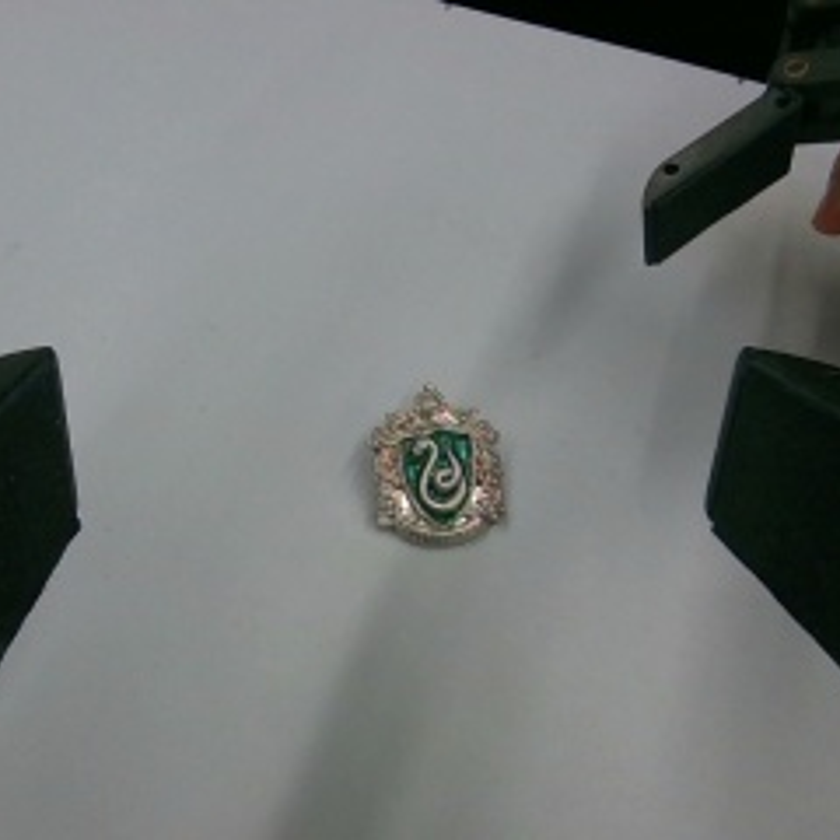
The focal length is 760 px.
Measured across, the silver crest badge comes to 3.2 cm.
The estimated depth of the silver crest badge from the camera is 19.0 cm.
